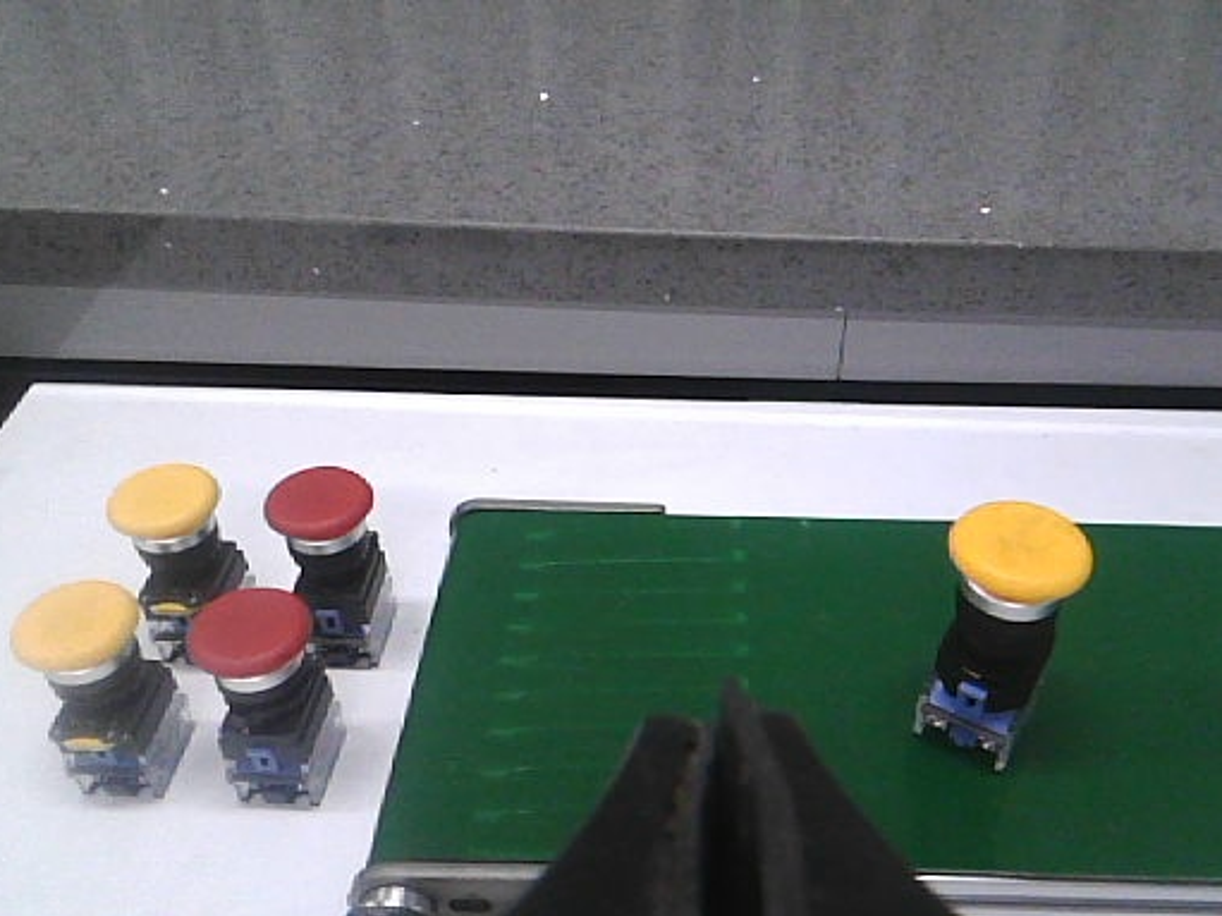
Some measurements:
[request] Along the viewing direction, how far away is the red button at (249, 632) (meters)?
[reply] 0.383 meters
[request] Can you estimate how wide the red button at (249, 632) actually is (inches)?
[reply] 1.5 inches
